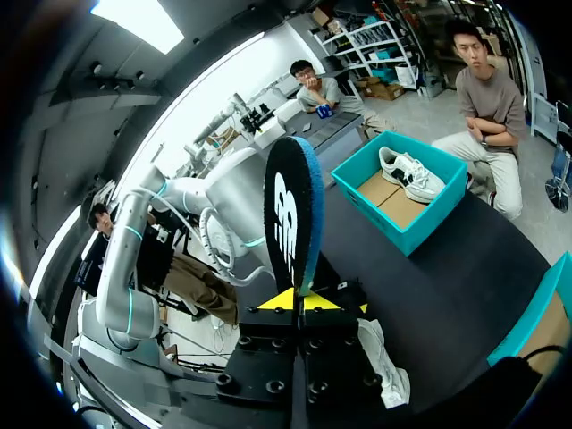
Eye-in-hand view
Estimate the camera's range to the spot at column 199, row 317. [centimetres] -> 204.3
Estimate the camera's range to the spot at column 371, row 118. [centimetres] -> 151.5
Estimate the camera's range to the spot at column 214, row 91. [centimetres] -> 318.7
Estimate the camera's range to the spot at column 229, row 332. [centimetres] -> 165.0
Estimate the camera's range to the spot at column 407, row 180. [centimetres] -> 53.6
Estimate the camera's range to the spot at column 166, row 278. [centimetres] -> 121.6
